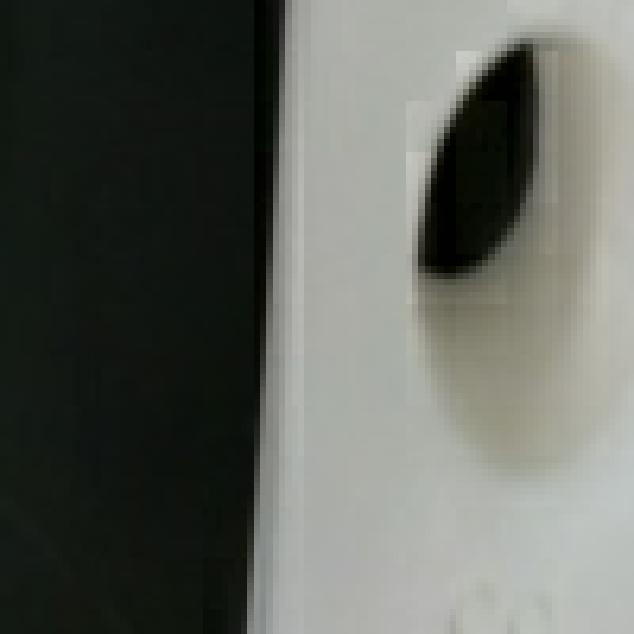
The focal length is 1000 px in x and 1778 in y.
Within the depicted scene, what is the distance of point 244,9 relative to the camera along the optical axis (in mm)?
95

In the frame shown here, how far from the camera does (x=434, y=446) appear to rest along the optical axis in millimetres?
62

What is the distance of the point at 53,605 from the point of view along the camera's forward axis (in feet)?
0.35

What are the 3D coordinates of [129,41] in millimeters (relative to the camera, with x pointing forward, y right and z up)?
(95, -17, 14)

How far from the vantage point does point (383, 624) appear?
0.207 ft

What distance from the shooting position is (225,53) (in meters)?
0.10

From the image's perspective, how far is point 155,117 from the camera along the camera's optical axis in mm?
97

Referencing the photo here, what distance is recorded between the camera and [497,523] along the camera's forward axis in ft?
0.20

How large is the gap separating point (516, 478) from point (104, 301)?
51 millimetres

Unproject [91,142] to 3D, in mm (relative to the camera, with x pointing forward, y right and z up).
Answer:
(97, -21, 9)

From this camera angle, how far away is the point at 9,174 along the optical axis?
0.10 metres

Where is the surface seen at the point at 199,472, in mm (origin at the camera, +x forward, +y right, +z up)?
(105, -12, -9)

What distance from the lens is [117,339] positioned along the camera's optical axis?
0.10 metres
